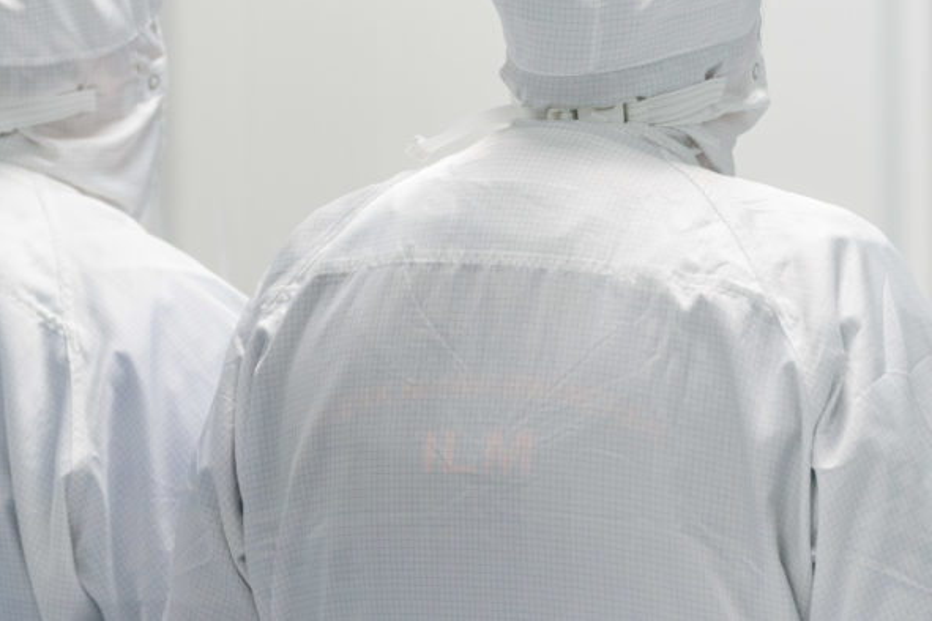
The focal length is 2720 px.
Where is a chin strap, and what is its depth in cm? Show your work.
Location: (612, 114)
Edges: (413, 139), (719, 98)
Apparent span = √((719 − 413)² + (139 − 98)²) = 309 px
Real span ≈ 22.5 cm
Distance = focal length × real span ÷ apparent span = 2720 × 22.5 ÷ 309 = 198.1 cm
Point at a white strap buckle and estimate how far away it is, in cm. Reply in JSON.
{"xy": [0, 115], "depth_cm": 228.8}
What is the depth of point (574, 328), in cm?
187.5
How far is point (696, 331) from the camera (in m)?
1.851
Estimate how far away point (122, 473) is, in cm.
214.8
